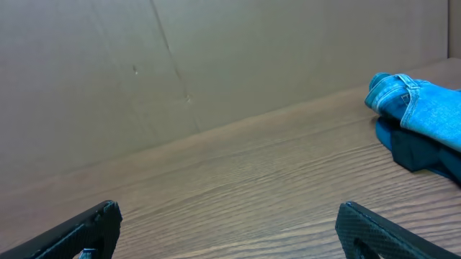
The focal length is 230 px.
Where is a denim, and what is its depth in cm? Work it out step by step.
Location: (407, 100)
Endpoints: (409, 130), (429, 82)
Span in pixels = sqrt((429 - 409)^2 + (130 - 82)^2) = 52 px
True span: about 7.1 cm
Distance = focal length * true span / span in pixels = 230 * 7.1 / 52 = 31.4 cm
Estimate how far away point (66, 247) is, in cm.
6.5
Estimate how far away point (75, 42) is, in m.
0.555
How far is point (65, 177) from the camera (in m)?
0.667
